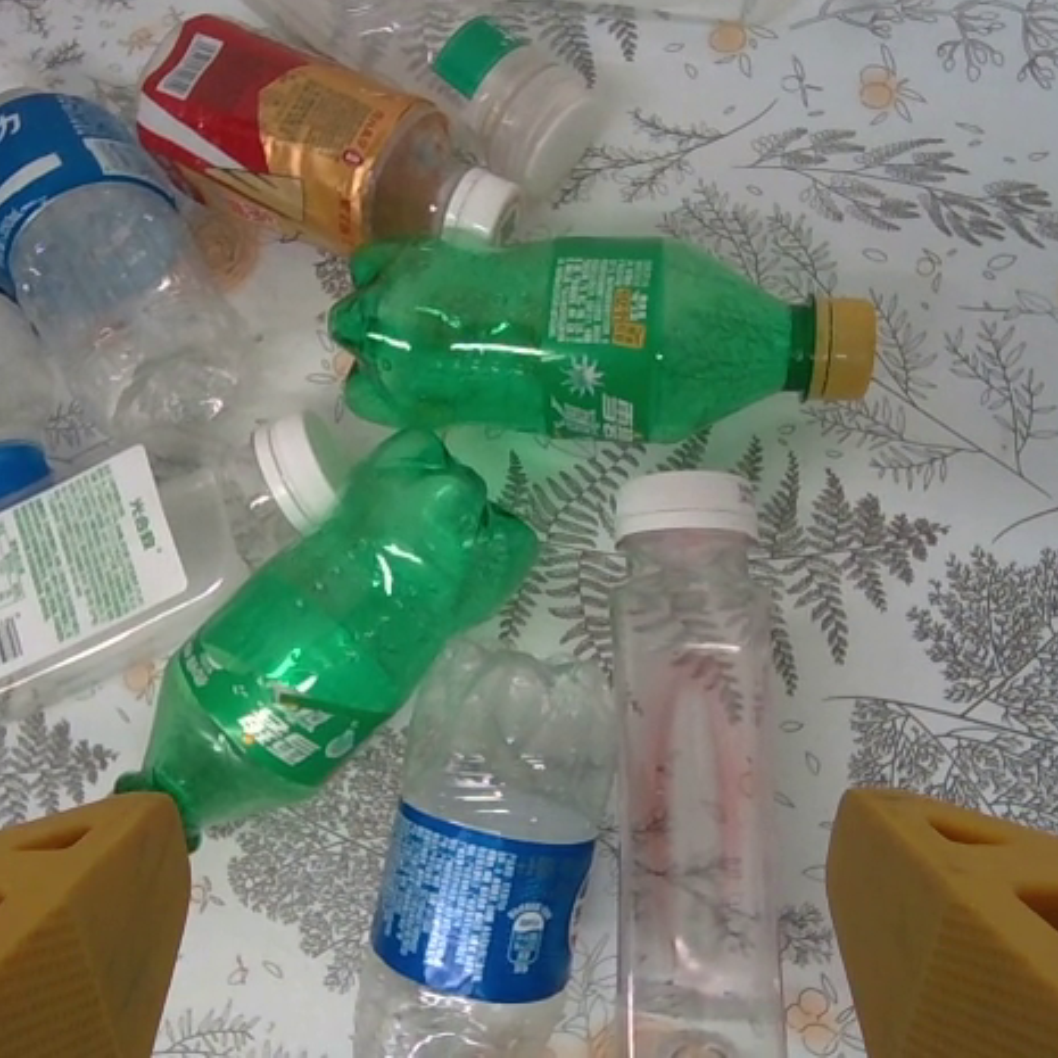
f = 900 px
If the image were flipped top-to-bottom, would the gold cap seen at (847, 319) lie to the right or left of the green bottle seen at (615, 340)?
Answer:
right
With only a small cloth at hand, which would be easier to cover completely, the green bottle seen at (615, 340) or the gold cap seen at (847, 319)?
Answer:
the gold cap
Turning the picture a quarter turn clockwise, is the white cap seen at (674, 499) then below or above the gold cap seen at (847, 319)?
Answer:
above
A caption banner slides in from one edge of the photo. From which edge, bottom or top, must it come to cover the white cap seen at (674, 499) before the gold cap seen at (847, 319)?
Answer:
bottom
